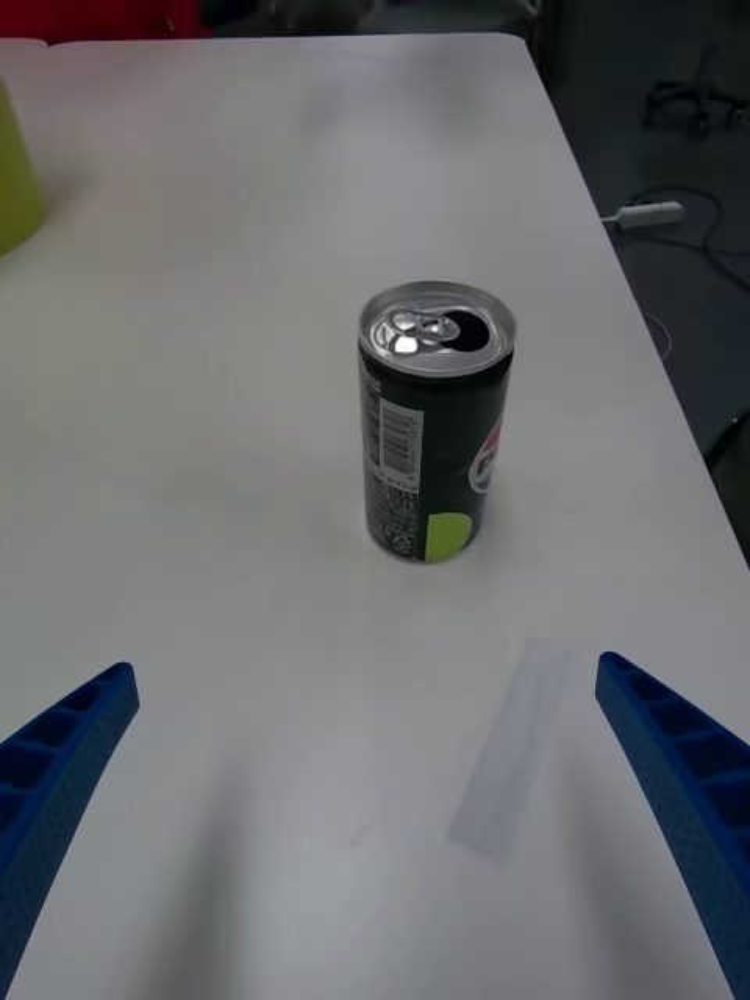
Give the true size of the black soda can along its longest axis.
11.0 cm

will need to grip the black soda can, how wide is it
4.8 cm

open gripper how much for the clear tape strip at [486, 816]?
1.9 cm

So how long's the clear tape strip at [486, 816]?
8.0 cm

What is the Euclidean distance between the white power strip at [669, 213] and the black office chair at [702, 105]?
99.9 cm

